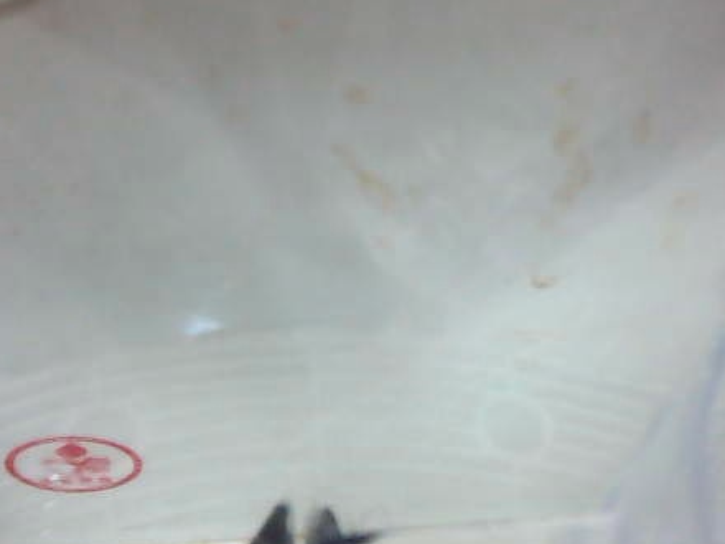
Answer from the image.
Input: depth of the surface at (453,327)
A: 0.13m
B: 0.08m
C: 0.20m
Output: A: 0.13m
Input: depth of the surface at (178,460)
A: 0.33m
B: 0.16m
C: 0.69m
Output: B: 0.16m
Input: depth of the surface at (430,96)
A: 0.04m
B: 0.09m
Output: B: 0.09m
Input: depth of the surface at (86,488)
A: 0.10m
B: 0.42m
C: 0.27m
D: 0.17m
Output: D: 0.17m
